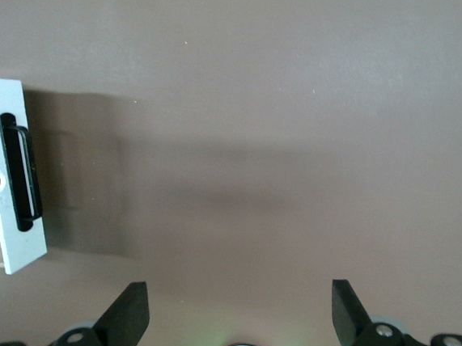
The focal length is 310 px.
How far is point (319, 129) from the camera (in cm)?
57.2
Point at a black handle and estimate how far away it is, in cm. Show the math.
Position in the image: (24, 187)
Edges: (12, 115), (30, 227)
Size in pixels = √((30 - 12)² + (227 - 115)²) = 113 px
Physical size ≈ 19.9 cm
Distance from the camera = focal length × physical size / size in pixels = 310 × 19.9 / 113 = 54.6 cm
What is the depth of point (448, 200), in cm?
55.8
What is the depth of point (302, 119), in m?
0.57
